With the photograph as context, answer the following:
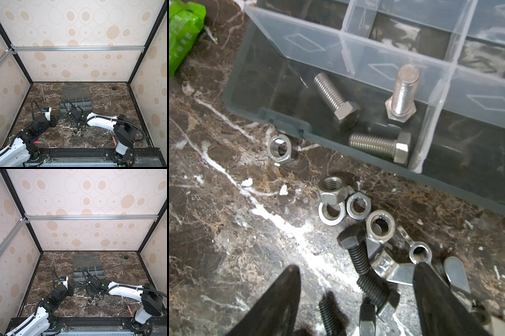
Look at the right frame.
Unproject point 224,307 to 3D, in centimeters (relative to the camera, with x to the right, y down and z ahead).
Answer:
(-10.7, 12.6, 19.7)

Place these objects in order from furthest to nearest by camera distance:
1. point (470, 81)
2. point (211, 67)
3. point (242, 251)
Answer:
point (211, 67), point (242, 251), point (470, 81)

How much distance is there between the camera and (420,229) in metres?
0.157

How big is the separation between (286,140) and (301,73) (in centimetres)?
6.5

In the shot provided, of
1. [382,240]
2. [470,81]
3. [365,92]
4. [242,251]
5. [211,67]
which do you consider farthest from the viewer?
[211,67]

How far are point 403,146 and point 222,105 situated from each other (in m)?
0.189

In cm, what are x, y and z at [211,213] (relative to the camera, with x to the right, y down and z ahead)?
(-12.5, 4.3, 20.7)

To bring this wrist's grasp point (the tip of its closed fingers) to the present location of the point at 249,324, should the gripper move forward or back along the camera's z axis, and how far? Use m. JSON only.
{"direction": "back", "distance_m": 0.031}

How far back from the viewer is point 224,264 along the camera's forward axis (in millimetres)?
200

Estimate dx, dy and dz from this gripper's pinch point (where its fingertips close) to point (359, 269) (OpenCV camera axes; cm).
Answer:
(1.0, 2.8, 6.0)

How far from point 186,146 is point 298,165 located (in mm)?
126

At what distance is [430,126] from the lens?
0.110m

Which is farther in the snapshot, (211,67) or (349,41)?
(211,67)

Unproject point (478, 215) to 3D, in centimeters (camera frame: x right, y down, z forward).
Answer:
(11.9, 3.7, 14.6)

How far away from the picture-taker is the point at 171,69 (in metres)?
0.219

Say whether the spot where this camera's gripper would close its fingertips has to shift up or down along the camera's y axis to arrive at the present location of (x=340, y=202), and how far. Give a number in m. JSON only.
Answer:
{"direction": "up", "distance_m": 0.023}

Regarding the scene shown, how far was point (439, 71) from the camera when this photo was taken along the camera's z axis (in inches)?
4.34

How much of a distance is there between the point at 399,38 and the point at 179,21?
8.59 inches

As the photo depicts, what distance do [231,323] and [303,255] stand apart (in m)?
0.096

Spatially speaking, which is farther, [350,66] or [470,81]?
[350,66]

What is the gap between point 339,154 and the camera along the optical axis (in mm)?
178

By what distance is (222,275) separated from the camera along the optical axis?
0.200 meters

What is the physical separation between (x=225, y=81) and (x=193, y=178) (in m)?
0.099

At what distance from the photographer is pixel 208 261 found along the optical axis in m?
0.204

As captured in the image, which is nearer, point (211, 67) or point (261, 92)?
point (261, 92)

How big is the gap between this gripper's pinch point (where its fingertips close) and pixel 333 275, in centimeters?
8.9

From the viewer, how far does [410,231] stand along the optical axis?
0.520ft
